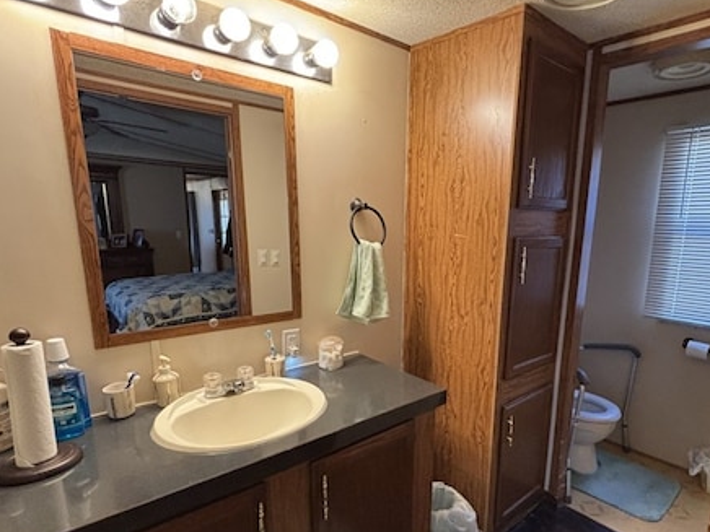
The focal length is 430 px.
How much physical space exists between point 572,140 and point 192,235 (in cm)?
160

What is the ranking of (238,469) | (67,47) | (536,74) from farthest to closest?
1. (536,74)
2. (67,47)
3. (238,469)

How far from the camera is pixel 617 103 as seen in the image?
2.59 meters

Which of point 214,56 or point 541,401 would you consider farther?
point 541,401

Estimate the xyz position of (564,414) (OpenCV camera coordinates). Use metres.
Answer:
(1.08, 0.76, 2.01)

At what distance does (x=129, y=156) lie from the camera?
1.47m

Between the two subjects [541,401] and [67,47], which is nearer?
[67,47]

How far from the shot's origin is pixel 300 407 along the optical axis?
4.92ft

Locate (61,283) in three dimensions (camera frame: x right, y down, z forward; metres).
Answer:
(-0.82, 0.06, 1.35)

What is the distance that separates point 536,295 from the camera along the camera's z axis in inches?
71.1

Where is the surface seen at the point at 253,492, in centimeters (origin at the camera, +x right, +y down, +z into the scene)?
(-27, 61, 113)

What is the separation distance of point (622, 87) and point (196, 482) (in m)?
2.76

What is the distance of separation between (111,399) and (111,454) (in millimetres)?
234

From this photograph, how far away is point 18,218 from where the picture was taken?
1.29 metres

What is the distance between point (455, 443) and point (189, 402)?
1.18 meters

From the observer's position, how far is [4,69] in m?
1.28

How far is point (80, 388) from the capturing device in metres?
1.30

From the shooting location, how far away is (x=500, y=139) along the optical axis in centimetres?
165

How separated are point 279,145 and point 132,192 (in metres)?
0.53

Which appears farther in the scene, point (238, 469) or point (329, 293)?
point (329, 293)

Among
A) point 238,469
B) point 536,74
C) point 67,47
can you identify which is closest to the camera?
point 238,469

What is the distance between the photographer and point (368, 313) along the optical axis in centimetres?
181

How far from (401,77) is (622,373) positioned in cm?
224
